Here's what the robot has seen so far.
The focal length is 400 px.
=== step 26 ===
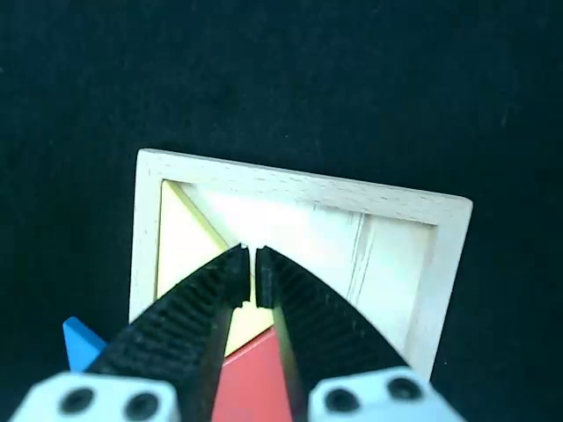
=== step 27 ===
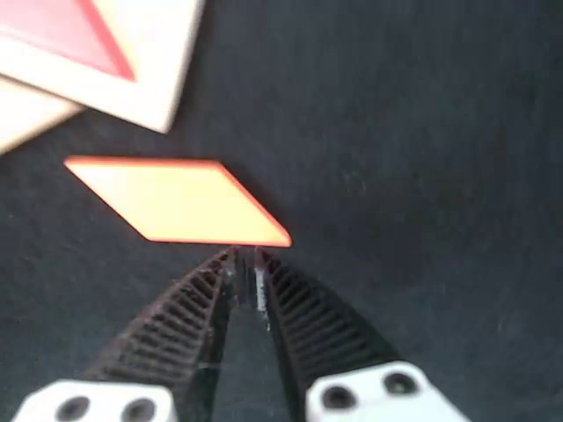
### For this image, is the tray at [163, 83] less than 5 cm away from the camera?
no

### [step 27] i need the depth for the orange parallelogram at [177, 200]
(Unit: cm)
13.1

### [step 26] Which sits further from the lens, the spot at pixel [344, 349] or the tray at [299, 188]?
tray at [299, 188]

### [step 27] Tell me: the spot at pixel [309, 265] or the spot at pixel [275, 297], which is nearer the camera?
spot at pixel [275, 297]

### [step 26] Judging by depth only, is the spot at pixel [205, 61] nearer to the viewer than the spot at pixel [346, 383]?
no

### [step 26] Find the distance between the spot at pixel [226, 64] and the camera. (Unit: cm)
14.9

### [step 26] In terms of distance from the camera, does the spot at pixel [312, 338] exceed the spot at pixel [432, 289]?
no

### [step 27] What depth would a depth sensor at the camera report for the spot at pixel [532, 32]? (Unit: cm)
11.7

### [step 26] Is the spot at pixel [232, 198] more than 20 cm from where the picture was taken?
no

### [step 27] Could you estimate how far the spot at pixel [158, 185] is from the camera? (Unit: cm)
12.9

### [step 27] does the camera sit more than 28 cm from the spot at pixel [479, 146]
no

